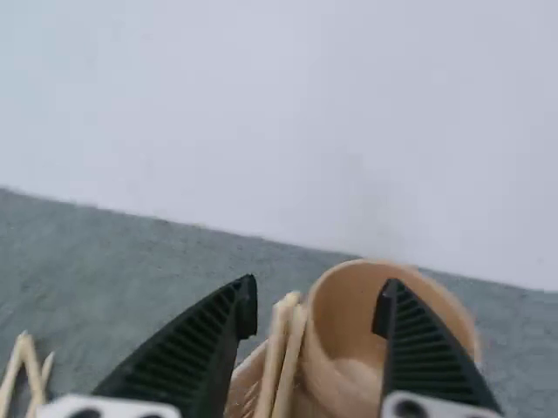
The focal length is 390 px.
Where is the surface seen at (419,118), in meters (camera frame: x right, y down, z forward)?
(0.122, -0.084, 0.367)

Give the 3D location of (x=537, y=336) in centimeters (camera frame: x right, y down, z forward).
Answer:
(27.0, 13.8, 42.7)

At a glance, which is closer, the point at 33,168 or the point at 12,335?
the point at 12,335

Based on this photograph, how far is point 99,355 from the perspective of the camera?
0.318 meters

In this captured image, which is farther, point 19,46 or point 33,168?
point 33,168

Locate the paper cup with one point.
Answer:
(339, 321)

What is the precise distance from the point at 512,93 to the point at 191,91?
288mm

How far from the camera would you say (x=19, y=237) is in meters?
0.395

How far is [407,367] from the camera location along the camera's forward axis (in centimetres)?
8.6

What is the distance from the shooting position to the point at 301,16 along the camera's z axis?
0.322 metres

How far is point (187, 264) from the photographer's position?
0.409m

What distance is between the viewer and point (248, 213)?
0.452 m

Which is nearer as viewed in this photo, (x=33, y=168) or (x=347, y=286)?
(x=347, y=286)

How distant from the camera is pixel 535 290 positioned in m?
0.486

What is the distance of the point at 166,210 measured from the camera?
456 millimetres

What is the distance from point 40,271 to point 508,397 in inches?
17.70

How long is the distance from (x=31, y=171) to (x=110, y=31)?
198 millimetres

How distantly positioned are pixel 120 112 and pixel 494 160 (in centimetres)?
37.0
